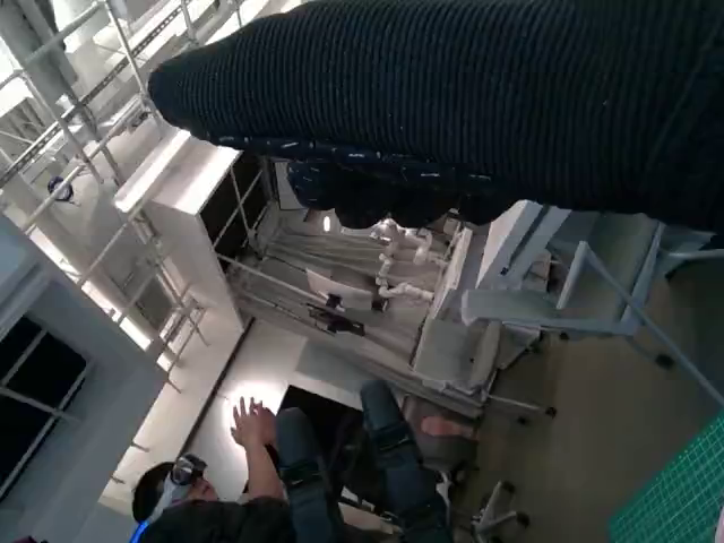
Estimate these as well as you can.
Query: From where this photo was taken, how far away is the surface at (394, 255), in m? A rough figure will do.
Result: about 4.38 metres
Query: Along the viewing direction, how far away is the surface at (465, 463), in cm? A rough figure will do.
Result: about 373 centimetres
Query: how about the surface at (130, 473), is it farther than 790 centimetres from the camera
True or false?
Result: false
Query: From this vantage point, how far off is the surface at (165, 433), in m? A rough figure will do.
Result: about 4.02 metres
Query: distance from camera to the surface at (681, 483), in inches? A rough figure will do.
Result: about 17 inches
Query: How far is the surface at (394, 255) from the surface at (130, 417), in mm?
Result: about 2565 millimetres
